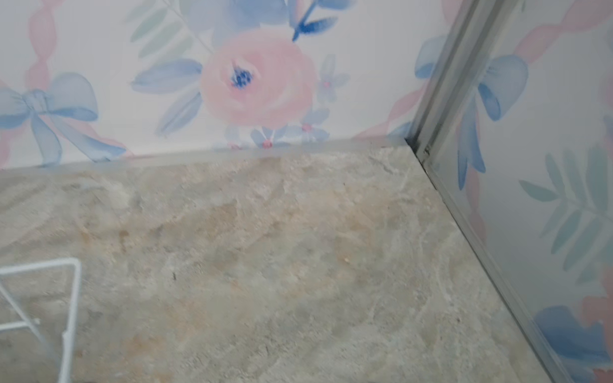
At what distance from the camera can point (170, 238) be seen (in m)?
0.344

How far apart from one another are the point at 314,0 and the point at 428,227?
0.259 m

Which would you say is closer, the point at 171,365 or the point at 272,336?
the point at 171,365

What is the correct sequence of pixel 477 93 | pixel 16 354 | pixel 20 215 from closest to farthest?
pixel 16 354
pixel 20 215
pixel 477 93

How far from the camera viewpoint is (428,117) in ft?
1.622

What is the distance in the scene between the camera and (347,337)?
1.007 feet

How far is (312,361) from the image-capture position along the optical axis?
0.942 feet

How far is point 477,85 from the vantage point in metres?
0.457

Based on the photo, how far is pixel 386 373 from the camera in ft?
0.961

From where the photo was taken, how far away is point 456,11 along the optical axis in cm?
43.1

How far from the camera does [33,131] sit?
374 mm

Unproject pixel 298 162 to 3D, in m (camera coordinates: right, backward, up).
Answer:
(-0.015, -0.445, 0.034)

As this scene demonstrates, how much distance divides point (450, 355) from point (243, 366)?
176 millimetres

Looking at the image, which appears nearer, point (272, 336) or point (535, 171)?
point (272, 336)

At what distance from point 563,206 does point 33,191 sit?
1.840 ft

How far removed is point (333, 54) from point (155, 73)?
0.213 metres

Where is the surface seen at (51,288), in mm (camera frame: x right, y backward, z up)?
(-252, -285, -90)

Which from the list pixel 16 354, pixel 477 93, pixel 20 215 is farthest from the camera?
pixel 477 93

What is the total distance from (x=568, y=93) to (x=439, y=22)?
147mm

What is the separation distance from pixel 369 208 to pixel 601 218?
18.1 centimetres

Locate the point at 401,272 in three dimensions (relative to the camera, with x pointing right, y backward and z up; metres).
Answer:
(0.089, -0.361, -0.076)

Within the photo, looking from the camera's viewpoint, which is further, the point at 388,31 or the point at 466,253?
the point at 388,31

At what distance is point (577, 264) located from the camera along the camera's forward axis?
358mm
